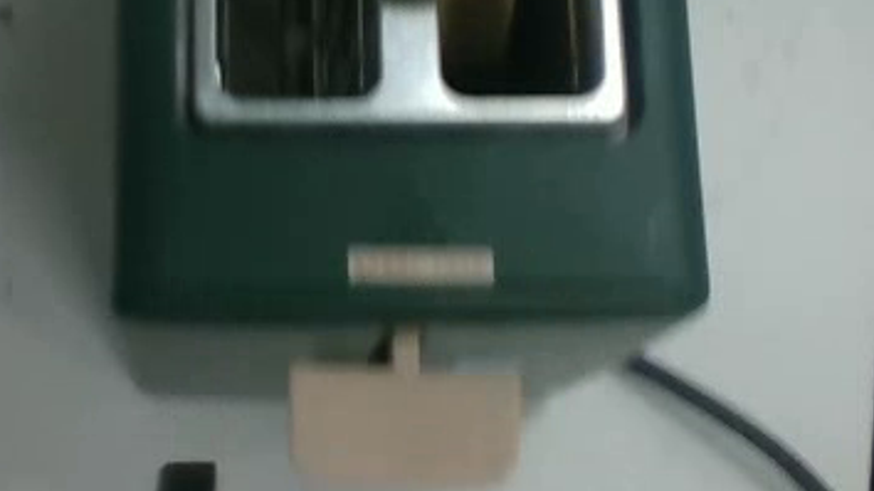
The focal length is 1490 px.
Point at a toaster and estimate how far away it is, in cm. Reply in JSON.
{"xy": [243, 225], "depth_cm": 31.2}
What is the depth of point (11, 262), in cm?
47.2
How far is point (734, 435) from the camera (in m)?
0.469
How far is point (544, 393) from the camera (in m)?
0.439
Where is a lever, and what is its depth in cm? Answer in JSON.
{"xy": [406, 423], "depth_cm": 31.9}
